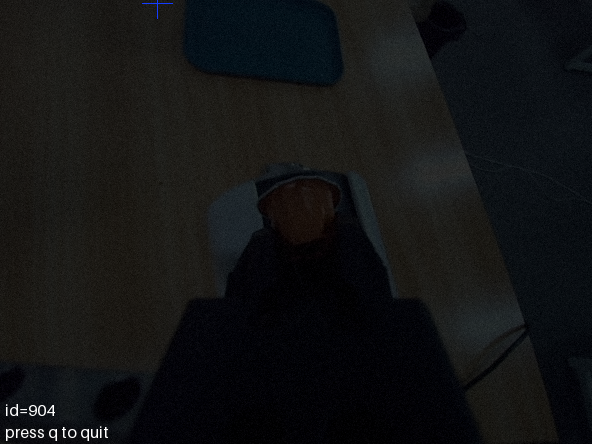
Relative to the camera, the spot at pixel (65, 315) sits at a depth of 28.1 centimeters.
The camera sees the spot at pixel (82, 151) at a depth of 32.6 centimeters.
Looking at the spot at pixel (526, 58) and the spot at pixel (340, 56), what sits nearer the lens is the spot at pixel (340, 56).
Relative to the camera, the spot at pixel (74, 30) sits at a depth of 36.3 centimeters.
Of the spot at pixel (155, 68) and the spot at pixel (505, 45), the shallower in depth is the spot at pixel (155, 68).
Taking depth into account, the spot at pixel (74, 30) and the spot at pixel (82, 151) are 19.3 centimeters apart.
